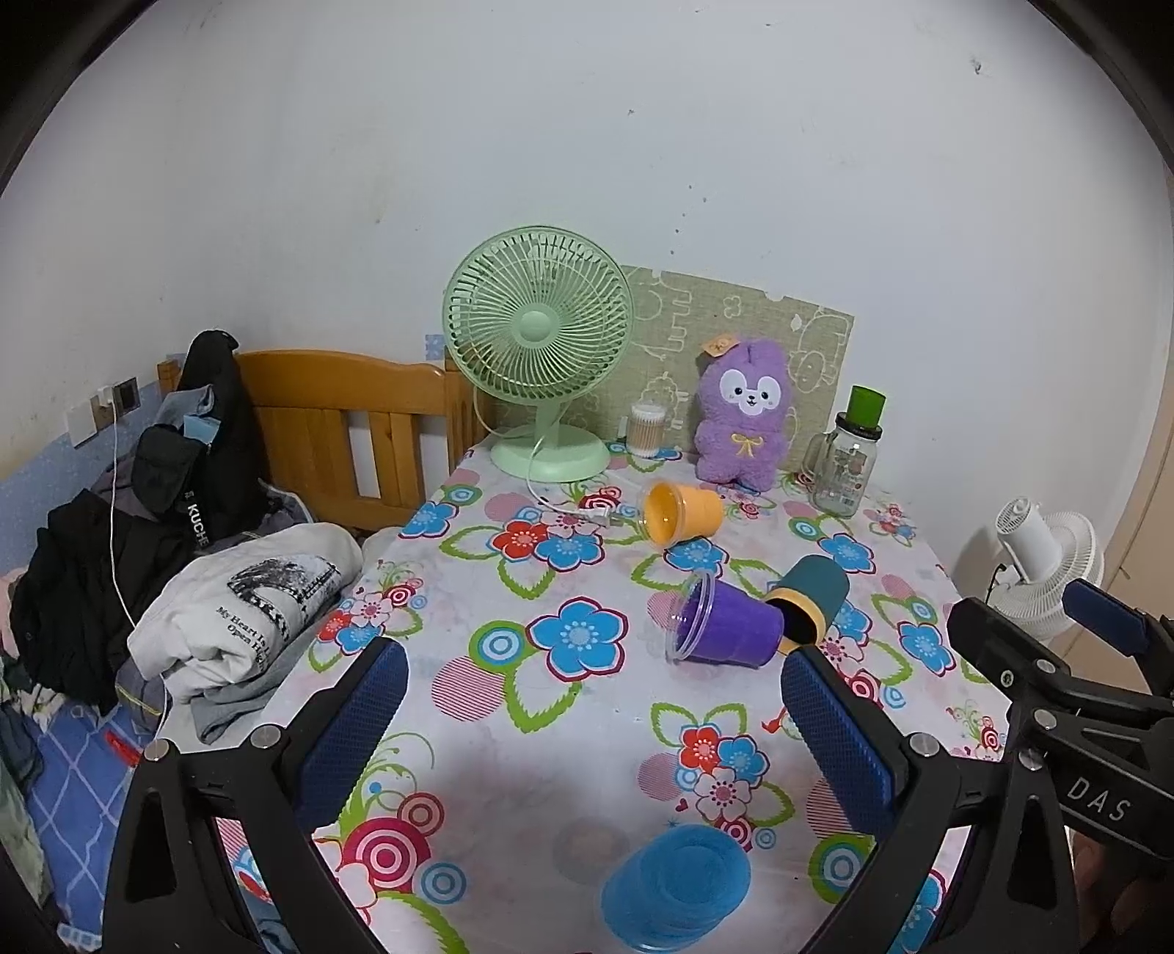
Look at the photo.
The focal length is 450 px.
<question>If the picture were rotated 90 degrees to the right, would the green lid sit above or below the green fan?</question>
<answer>below</answer>
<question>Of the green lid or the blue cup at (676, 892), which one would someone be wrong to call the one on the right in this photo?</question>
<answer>the blue cup</answer>
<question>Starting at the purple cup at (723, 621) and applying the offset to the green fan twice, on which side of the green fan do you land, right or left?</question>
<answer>left</answer>
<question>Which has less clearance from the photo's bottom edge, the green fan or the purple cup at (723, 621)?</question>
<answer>the purple cup</answer>
